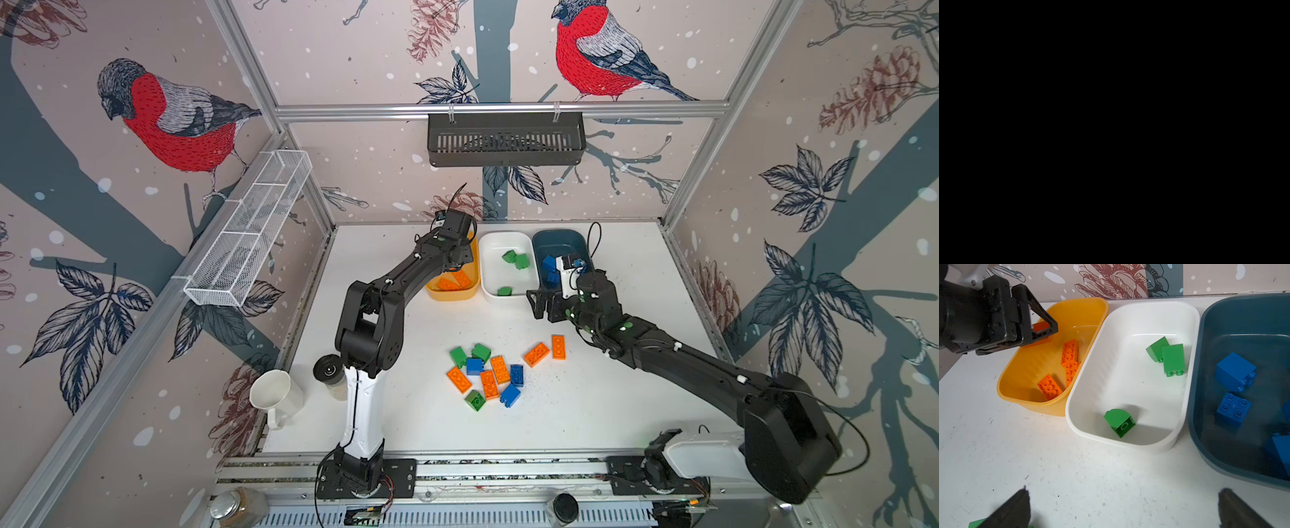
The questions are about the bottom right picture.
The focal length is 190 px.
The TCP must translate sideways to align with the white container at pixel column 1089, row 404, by 0.054 m left.
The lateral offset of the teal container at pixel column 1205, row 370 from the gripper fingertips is 0.133 m right.
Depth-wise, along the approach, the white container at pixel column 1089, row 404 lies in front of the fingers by 0.203 m.
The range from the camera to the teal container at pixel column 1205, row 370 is 0.301 m.
